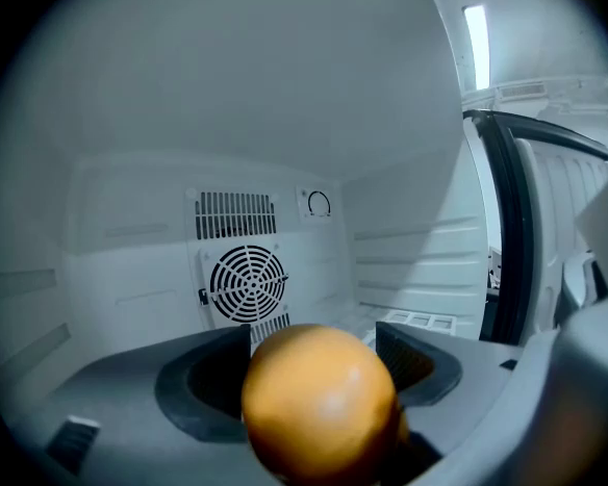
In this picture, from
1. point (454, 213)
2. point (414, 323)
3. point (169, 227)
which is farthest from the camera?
point (414, 323)

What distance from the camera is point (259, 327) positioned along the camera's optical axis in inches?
6.26

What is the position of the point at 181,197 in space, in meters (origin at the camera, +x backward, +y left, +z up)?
(-0.126, 0.115, 0.043)

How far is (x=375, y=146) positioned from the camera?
153 millimetres

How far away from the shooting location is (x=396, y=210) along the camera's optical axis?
0.197m

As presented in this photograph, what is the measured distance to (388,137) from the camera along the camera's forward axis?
13.7cm

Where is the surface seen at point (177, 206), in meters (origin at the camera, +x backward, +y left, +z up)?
(-0.123, 0.117, 0.034)

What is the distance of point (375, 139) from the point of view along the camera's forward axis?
0.141 metres

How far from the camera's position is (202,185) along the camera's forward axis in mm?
139

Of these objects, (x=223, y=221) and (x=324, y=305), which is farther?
(x=324, y=305)

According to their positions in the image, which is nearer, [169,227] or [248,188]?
[169,227]

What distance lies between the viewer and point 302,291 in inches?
8.02

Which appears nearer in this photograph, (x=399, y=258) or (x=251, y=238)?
(x=251, y=238)

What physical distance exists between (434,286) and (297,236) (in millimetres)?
198

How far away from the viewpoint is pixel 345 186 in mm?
254

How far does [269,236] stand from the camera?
182 mm

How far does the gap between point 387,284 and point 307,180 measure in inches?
7.87

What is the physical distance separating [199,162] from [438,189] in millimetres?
271

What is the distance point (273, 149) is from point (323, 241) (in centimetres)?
14.4

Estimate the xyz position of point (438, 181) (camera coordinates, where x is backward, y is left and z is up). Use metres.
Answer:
(-0.149, -0.164, 0.078)

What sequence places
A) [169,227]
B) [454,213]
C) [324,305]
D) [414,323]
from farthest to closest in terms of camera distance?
[324,305]
[414,323]
[454,213]
[169,227]

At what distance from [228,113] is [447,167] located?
23.2cm

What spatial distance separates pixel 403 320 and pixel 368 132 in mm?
235
